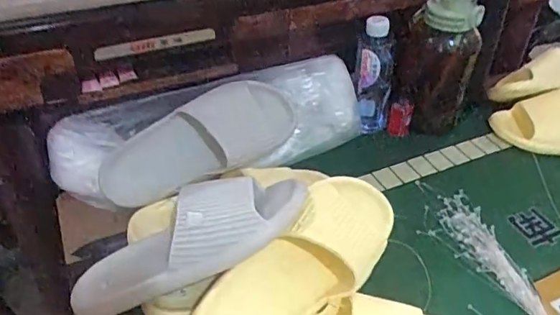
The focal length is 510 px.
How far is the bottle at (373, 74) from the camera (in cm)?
79.5
